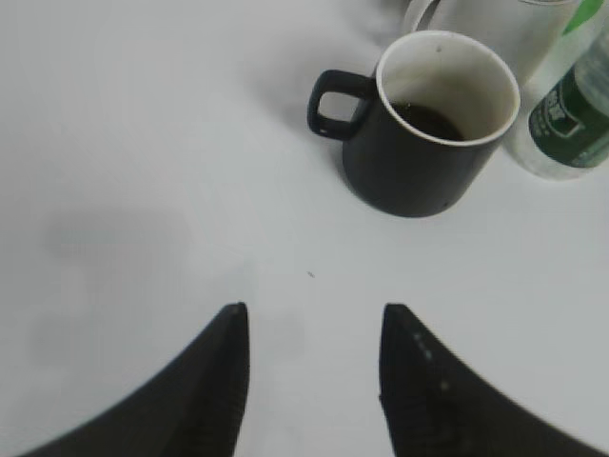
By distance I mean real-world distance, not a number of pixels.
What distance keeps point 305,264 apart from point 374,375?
7.7cm

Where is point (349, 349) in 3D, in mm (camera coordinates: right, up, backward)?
(26, -81, -275)

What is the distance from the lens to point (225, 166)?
32.0 centimetres

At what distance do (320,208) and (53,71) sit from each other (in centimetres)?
21.4

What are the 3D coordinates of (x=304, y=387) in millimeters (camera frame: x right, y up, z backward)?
(0, -98, -264)

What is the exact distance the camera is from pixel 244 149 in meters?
0.327

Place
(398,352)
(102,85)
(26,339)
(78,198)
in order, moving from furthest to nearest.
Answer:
(102,85), (78,198), (26,339), (398,352)

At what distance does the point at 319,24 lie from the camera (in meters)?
0.388

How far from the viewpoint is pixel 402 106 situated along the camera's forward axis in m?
0.320

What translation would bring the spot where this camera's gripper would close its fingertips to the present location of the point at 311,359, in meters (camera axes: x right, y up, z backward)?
(0.001, -0.049, -0.151)

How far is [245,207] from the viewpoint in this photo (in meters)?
0.308

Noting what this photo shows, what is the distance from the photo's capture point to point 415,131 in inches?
9.63

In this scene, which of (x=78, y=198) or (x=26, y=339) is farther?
(x=78, y=198)

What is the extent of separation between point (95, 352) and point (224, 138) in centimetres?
15.8

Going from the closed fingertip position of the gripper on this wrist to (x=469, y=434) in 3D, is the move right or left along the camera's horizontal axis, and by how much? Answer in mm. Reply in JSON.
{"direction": "right", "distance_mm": 20}

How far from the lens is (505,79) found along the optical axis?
0.880ft

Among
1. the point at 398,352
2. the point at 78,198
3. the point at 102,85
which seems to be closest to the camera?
the point at 398,352

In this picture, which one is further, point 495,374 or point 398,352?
point 495,374

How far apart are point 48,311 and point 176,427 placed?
237mm

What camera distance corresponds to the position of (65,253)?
281 mm

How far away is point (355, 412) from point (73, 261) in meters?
0.185

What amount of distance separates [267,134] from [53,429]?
21.7 cm

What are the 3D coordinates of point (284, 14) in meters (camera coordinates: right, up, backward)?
(-0.016, 0.163, -0.388)

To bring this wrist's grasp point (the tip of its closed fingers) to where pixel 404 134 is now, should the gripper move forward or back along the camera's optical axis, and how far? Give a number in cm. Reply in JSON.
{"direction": "forward", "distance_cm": 12.9}

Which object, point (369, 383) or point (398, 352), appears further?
point (369, 383)

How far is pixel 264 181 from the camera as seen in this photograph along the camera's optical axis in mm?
318

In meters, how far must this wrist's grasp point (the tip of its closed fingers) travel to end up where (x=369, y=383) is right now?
0.165
